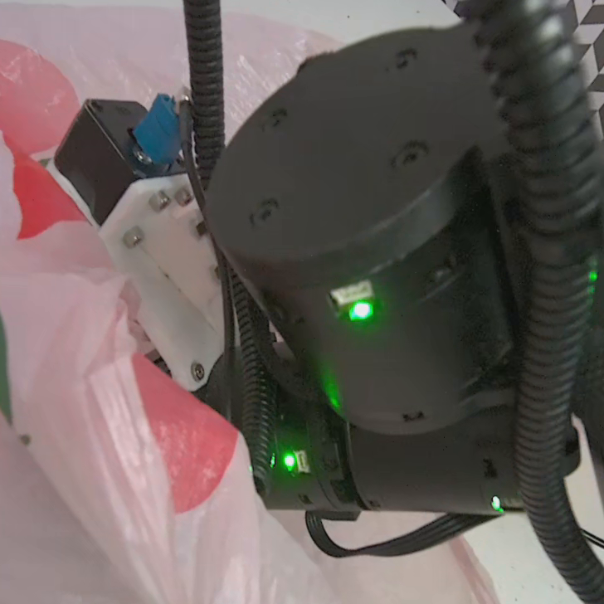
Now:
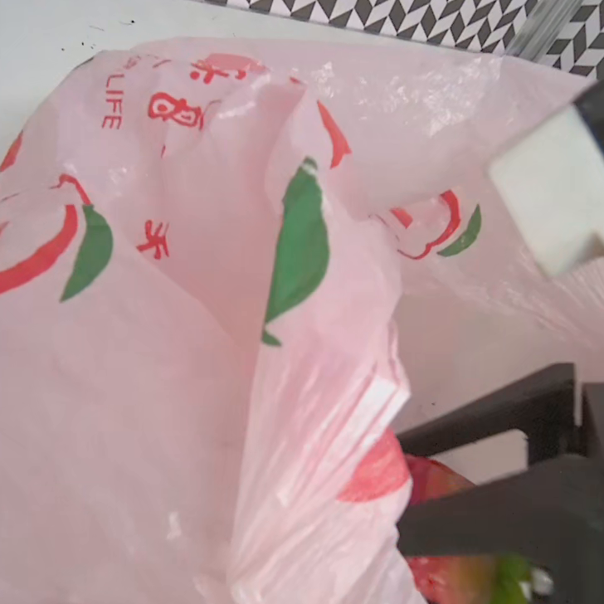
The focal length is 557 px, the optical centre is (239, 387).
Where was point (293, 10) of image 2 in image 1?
out of view
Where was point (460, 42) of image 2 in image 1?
out of view
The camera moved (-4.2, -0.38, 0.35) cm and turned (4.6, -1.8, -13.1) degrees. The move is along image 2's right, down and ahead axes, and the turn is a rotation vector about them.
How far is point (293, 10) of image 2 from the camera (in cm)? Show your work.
Match in image 1: out of view, so can't triangulate
Depth by eye ≈ 57.5 cm
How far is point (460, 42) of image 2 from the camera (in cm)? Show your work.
Match in image 1: out of view, so can't triangulate
Depth by eye ≈ 69.0 cm
